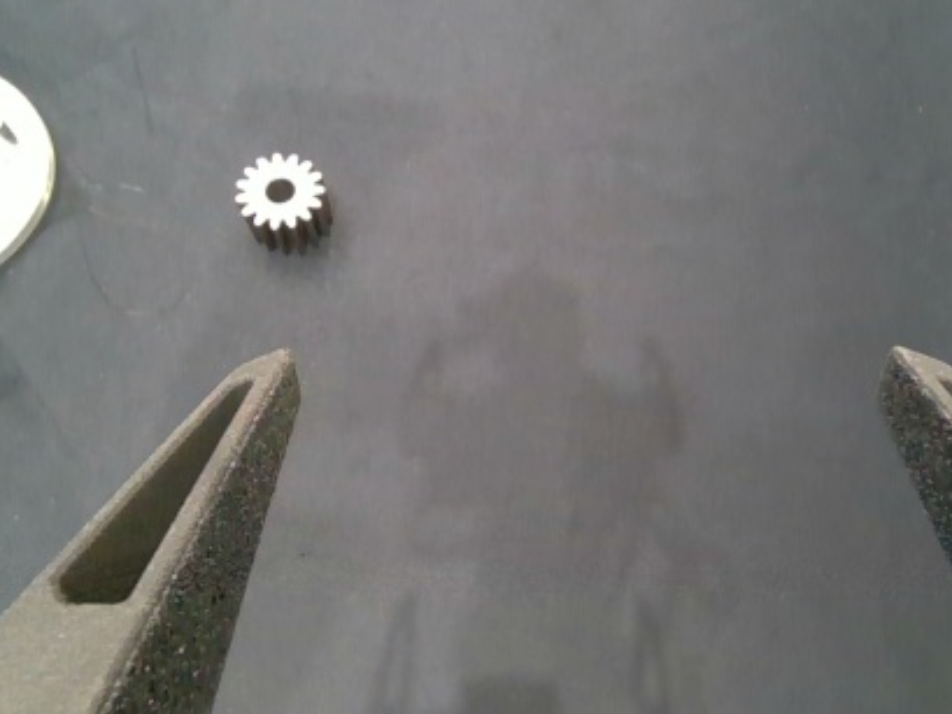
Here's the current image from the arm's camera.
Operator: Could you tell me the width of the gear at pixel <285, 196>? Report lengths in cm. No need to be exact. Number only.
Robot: 4
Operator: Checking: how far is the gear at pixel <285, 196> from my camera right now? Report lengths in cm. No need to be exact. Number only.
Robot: 37
